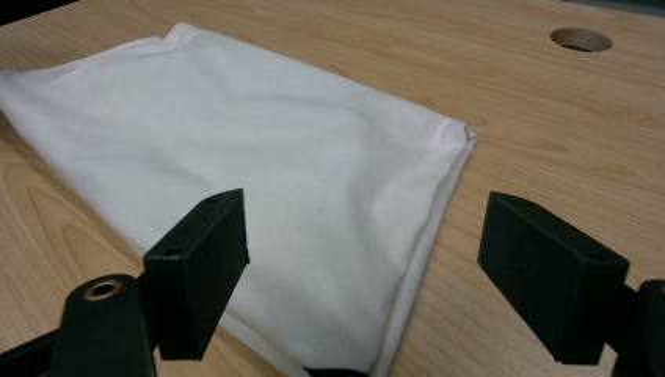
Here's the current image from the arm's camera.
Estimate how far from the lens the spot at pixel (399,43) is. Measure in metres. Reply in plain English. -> The distance from the camera to the spot at pixel (399,43) is 0.322 m.
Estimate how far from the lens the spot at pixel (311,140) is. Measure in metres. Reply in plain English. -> The distance from the camera to the spot at pixel (311,140) is 0.202 m.
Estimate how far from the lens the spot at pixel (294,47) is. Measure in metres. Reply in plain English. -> The distance from the camera to the spot at pixel (294,47) is 0.326 m.
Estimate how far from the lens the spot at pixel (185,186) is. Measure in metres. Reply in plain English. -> The distance from the camera to the spot at pixel (185,186) is 0.200 m.
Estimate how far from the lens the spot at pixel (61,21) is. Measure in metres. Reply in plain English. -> The distance from the camera to the spot at pixel (61,21) is 0.401 m.
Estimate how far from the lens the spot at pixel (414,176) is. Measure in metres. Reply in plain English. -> The distance from the camera to the spot at pixel (414,176) is 0.202 m.
